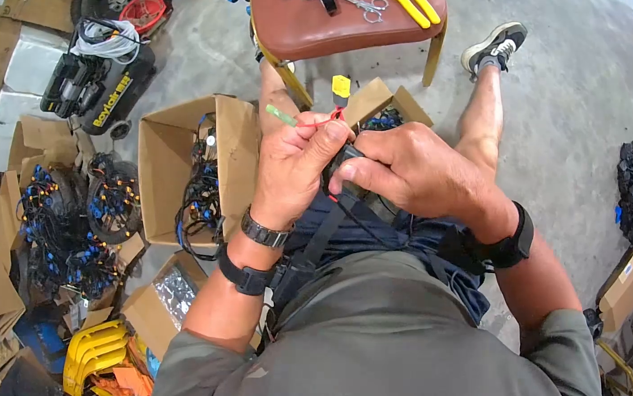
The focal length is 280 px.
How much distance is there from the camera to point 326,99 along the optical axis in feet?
2.973

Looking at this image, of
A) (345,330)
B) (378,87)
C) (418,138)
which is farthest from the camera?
(378,87)

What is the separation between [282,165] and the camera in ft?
0.790

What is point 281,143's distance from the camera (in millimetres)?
244

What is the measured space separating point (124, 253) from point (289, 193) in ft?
3.994

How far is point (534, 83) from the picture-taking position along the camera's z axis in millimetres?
705

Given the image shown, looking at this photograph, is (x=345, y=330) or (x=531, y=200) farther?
(x=531, y=200)

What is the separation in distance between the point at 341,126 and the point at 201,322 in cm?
27.5

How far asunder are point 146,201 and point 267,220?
71.7cm

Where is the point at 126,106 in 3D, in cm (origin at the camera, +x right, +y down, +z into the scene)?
(-95.9, -46.9, 109.3)

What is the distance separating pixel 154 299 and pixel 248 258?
3.830 feet

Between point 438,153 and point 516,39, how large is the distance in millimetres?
777

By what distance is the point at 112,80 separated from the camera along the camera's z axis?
2.763ft

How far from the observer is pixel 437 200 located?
21.5 cm

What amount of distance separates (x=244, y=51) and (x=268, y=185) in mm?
934

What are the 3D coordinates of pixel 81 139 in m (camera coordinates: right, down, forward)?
(-1.349, -0.347, 1.119)

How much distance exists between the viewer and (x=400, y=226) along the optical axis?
540 mm

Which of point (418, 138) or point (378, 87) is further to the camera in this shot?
point (378, 87)

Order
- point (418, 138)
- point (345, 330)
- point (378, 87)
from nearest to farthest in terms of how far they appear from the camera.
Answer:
point (418, 138)
point (345, 330)
point (378, 87)

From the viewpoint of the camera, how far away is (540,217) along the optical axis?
0.753 m

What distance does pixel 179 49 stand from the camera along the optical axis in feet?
3.307

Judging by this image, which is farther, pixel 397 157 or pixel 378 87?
pixel 378 87

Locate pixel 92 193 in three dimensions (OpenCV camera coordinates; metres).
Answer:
(-1.124, -0.036, 1.038)
